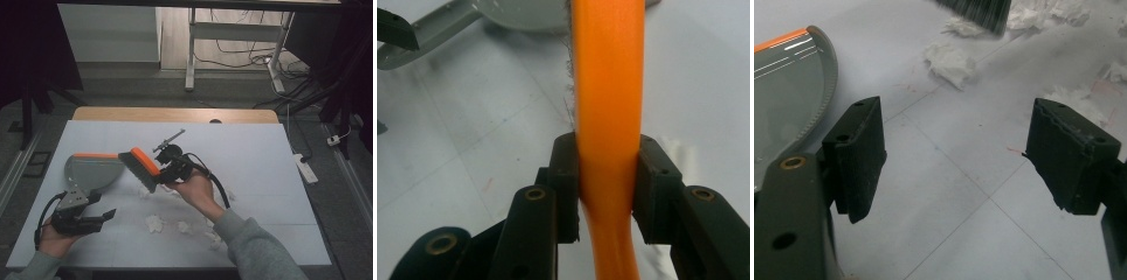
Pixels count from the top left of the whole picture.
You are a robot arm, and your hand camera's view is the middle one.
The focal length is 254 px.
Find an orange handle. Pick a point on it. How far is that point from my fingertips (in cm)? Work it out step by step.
Where the fingertips would meet: at (600, 154), depth ~ 11.2 cm
Orange handle: at (608, 117), depth ~ 8.4 cm
Ahead = object depth - fingertip depth = 8.4 - 11.2 = -2.8 cm
Right of the fingertips ~ 0.0 cm
Down from the fingertips ~ -1.4 cm
Straight-line distance = sqrt(ahead**2 + right**2 + down**2) = sqrt((-2.8)**2 + 0.0**2 + (-1.4)**2) = 3.1 cm
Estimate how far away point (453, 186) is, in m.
0.214
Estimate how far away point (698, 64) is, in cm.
20.5
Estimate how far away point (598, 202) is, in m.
0.091
